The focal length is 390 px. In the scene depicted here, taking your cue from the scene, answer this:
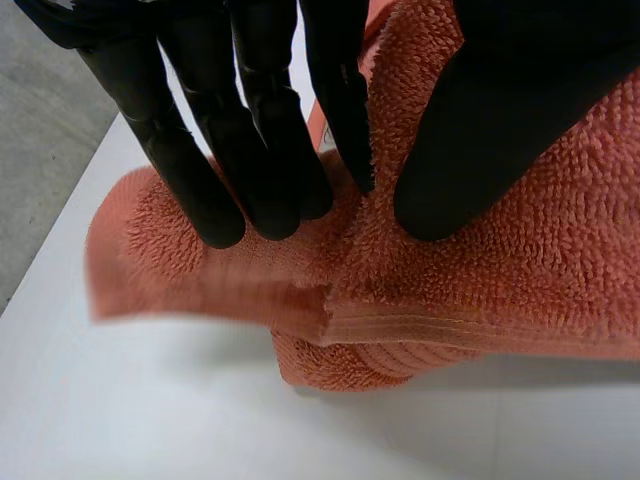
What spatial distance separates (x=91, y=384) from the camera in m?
0.324

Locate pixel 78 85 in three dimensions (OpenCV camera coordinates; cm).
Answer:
(-32.9, -21.4, 52.7)

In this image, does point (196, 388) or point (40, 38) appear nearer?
point (196, 388)

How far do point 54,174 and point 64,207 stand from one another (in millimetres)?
44

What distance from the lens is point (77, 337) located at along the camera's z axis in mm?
363

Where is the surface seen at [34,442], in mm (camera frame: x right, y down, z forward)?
(-235, 164, 320)

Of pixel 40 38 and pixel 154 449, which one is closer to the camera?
pixel 154 449

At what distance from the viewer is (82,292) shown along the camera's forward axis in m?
0.395

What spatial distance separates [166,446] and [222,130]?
0.810ft

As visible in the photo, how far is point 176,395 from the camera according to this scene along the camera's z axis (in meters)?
0.285

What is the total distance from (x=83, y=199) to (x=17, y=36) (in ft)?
0.684

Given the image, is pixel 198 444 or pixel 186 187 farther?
pixel 198 444

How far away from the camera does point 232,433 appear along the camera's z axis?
25.9cm

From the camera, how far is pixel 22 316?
0.422 m

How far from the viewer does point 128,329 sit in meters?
0.334

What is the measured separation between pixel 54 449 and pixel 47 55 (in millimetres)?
468

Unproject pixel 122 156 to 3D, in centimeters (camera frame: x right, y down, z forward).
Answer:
(-25.0, -11.0, 49.2)

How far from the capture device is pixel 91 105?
539mm

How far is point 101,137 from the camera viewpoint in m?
0.548

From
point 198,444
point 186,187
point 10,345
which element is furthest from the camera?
point 10,345

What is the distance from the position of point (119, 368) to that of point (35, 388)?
0.342ft

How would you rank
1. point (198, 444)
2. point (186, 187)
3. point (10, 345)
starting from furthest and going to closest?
point (10, 345)
point (198, 444)
point (186, 187)

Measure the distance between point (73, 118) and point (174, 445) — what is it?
0.458m
